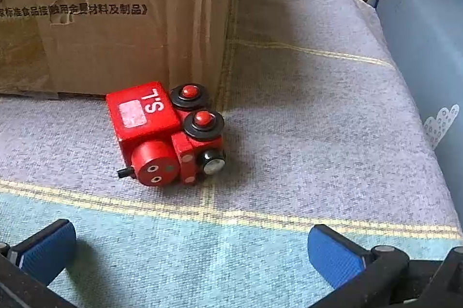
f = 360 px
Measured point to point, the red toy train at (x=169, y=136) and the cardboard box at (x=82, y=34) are 7.3 cm apart.
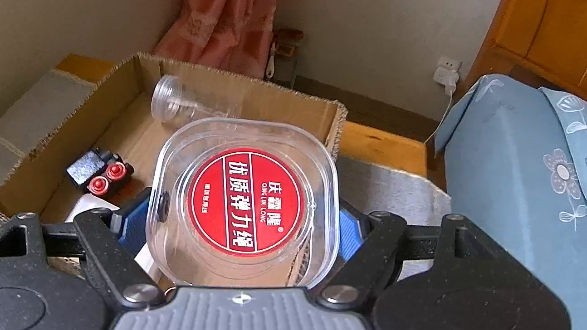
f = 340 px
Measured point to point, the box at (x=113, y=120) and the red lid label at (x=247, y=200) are 30.6 cm apart.
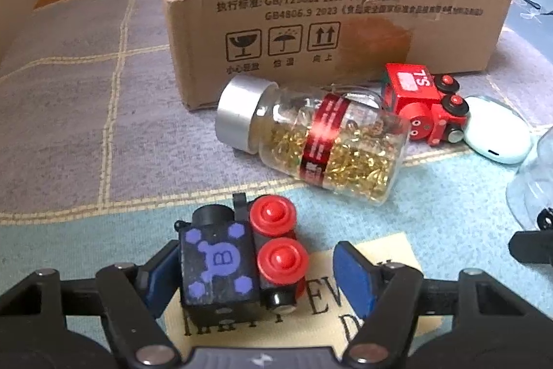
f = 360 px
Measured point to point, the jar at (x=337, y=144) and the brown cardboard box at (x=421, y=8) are 11.9 cm apart.
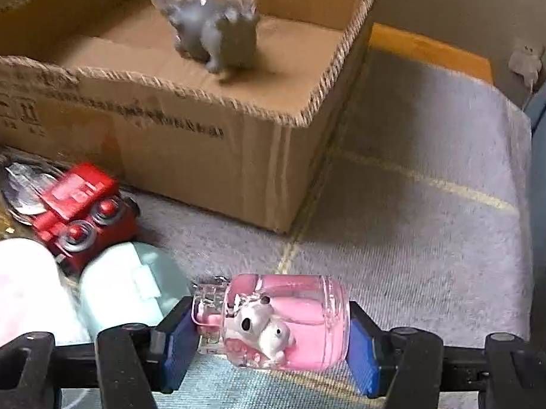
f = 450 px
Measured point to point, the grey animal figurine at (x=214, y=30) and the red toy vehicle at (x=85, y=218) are 15.1 cm apart.
